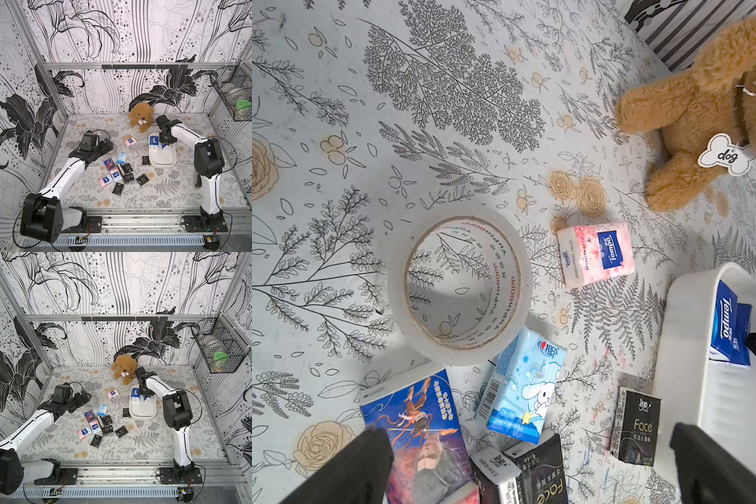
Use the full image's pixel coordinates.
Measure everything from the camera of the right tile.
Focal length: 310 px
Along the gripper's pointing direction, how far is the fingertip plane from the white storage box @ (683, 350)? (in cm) 19.1 cm
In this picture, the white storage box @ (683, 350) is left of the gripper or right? right
